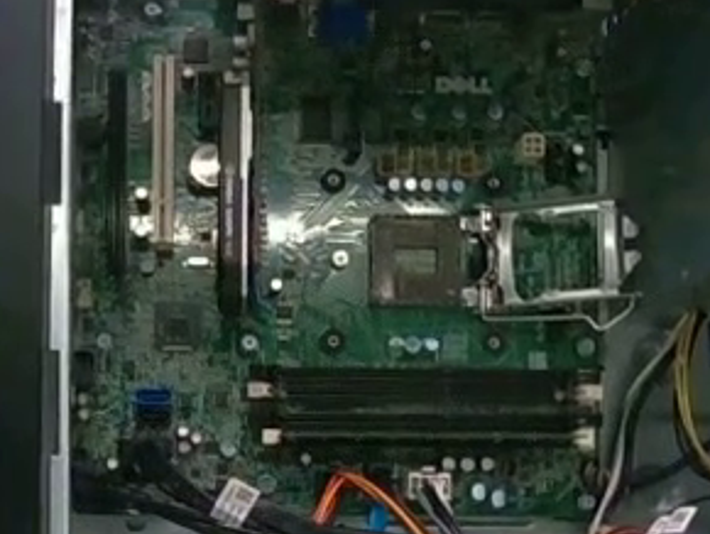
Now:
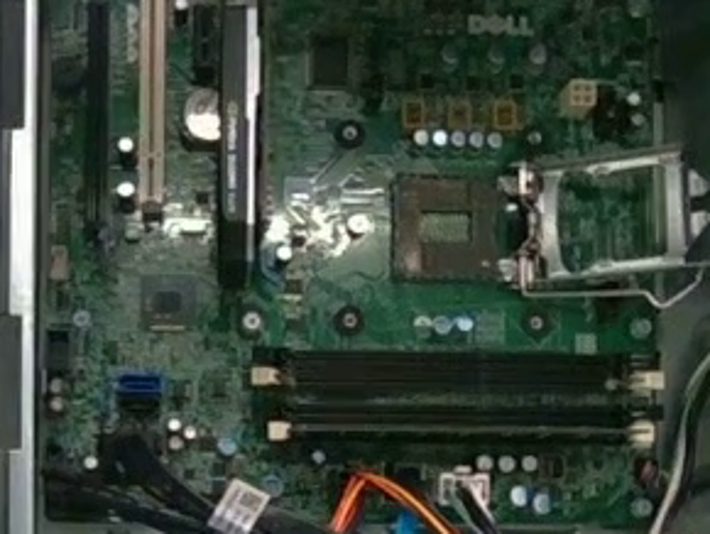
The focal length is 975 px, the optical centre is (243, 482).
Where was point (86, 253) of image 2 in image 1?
[108, 285]
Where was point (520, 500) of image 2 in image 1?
[479, 496]
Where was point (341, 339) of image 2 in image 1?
[326, 357]
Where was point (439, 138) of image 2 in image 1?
[410, 184]
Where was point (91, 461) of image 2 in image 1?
[113, 463]
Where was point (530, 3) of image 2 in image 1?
[489, 66]
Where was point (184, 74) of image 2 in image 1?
[191, 131]
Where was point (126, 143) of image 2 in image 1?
[141, 191]
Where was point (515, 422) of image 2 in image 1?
[473, 428]
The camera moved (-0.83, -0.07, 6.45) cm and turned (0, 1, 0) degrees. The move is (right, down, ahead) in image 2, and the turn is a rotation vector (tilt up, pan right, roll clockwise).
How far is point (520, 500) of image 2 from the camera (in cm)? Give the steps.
Match in image 1: (479, 496)
Lens distortion: small
With the camera's turn undone = (479, 496) rotated by (0, -1, 0) degrees = (461, 496)
Parallax in x = 461 - 520 = -59 px
Pixels from centre = 461 - 243 = 218 px
Depth = (focal length * move right - pixels from centre * move ahead) / parallax = (975 * (-0.83) - 218 * 6.45) / (-59) = (-809.25 - 1406.1) / (-59) = -2215.35 / (-59) = 37.5 cm
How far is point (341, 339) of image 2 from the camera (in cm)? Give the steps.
Match in image 1: (326, 357)
Lens distortion: small
With the camera's turn undone = (326, 357) rotated by (0, -1, 0) degrees = (309, 357)
Parallax in x = 309 - 341 = -32 px
Pixels from centre = 309 - 243 = 66 px
Depth = (focal length * move right - pixels from centre * move ahead) / parallax = (975 * (-0.83) - 66 * 6.45) / (-32) = (-809.25 - 425.7) / (-32) = -1234.95 / (-32) = 38.6 cm
